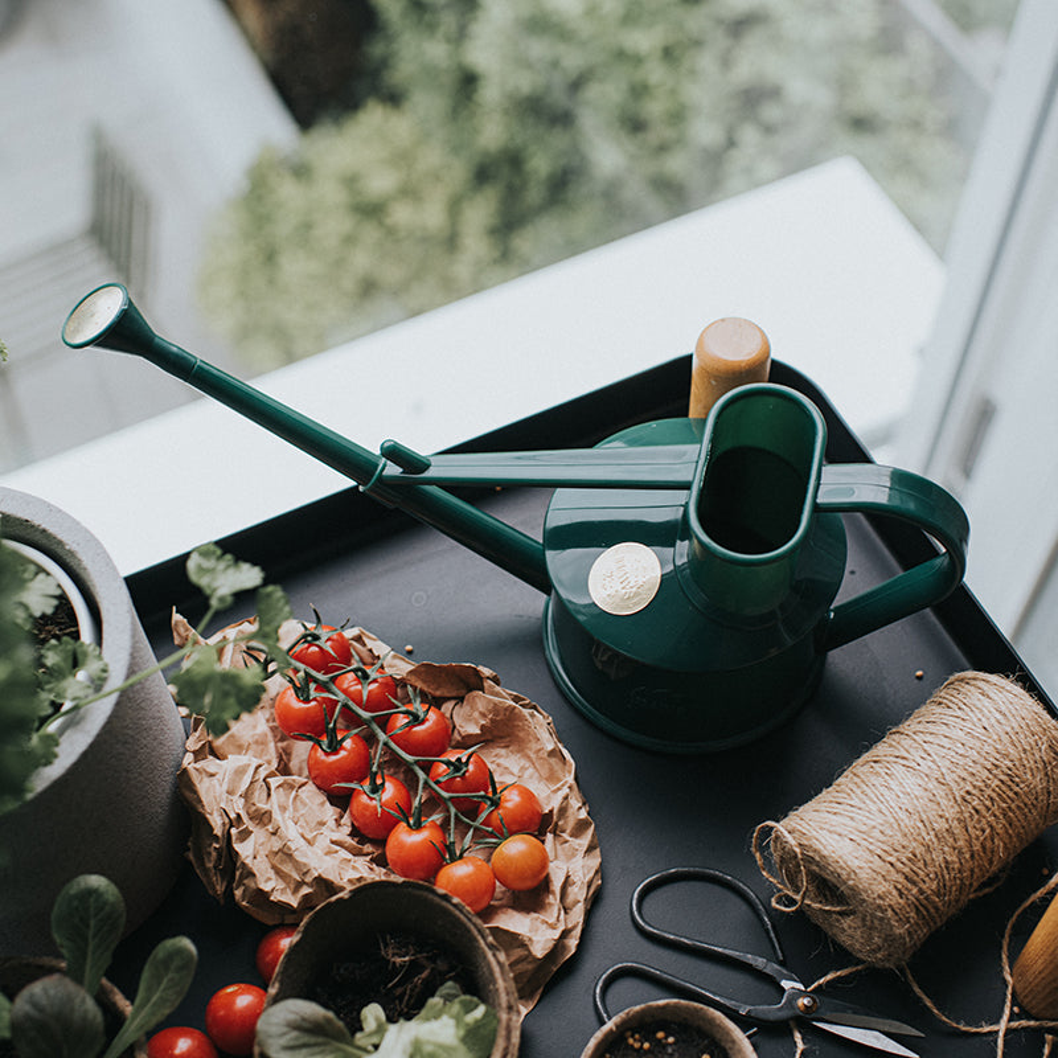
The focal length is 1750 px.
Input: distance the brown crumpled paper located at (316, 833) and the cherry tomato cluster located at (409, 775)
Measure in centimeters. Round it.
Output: 5 cm.
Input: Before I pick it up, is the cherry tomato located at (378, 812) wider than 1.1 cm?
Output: Yes.
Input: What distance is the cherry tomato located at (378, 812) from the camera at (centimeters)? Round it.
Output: 71 cm.
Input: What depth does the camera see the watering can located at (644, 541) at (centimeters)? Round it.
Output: 71 cm.
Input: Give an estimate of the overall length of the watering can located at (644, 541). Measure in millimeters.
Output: 366 mm.
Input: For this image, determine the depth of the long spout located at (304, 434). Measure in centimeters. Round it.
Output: 68 cm.
